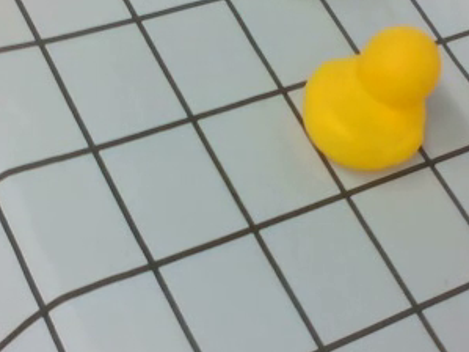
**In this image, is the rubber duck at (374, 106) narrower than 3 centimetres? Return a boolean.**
false

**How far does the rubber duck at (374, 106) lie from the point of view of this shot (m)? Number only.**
0.35

